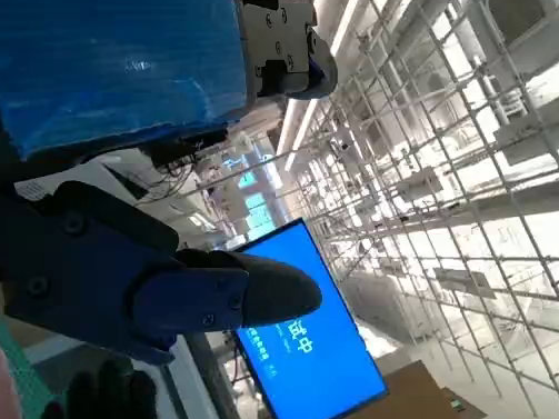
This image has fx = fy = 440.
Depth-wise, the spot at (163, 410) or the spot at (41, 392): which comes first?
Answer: The spot at (41, 392).
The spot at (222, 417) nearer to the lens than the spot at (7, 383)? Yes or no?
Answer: No.
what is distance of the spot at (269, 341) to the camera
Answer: 50.5 in.
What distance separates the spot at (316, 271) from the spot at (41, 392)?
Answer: 36.0 in.
